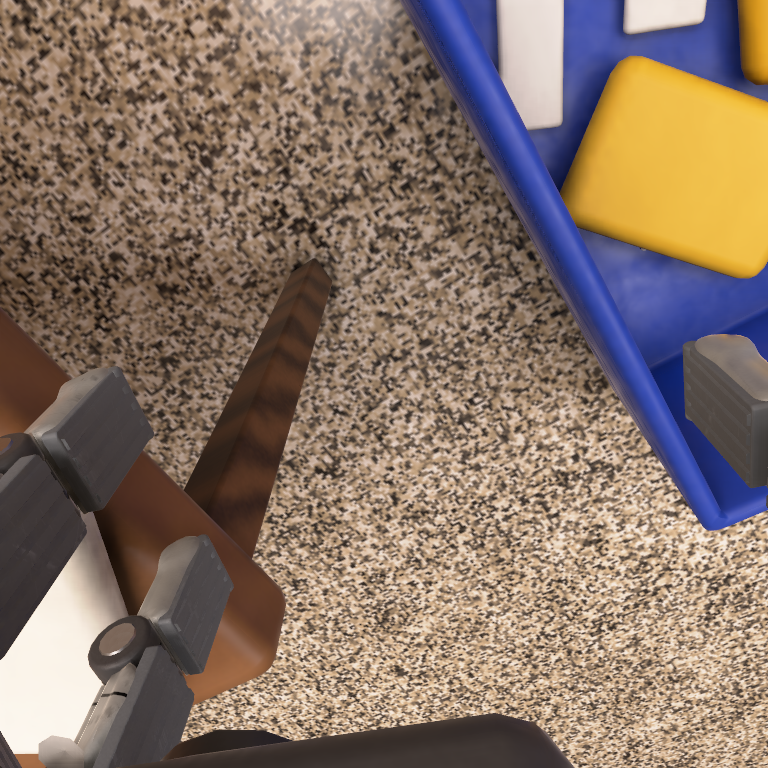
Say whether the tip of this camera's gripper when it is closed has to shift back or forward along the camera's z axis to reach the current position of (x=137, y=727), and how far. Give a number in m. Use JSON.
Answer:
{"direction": "back", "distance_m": 0.030}

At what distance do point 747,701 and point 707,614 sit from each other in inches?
7.78

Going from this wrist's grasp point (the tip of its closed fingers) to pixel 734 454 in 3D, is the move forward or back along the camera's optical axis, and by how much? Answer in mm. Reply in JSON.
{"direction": "back", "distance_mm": 27}

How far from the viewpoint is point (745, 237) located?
0.499 m

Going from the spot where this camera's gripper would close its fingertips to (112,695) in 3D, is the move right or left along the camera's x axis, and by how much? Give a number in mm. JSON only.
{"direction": "left", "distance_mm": 66}

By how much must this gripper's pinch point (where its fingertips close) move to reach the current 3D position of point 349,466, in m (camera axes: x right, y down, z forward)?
(-0.047, 0.079, 0.531)

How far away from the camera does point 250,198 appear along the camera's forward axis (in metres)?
0.548

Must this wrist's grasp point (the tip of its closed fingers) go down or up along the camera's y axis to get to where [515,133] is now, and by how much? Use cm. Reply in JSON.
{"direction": "up", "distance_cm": 14.2}

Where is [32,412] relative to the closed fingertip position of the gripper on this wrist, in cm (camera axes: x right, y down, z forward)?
(-11.1, -0.5, 2.4)

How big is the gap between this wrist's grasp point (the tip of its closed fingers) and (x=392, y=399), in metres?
0.489

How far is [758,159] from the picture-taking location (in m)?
0.470

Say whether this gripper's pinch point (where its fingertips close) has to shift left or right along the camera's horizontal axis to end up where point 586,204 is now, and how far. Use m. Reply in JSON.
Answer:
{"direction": "right", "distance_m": 0.153}

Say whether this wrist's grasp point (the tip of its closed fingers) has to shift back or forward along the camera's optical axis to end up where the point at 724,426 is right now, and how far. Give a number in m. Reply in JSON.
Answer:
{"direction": "back", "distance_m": 0.026}

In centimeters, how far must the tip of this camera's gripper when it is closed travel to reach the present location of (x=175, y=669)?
7.9

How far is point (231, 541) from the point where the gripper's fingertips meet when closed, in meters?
0.110

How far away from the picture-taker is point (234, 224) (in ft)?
1.836

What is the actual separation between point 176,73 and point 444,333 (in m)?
0.326

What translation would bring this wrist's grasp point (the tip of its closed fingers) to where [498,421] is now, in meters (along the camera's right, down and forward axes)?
(0.114, 0.027, 0.499)

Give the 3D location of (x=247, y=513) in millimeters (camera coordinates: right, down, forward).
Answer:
(-61, 58, 272)

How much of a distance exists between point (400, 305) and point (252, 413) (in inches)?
11.80
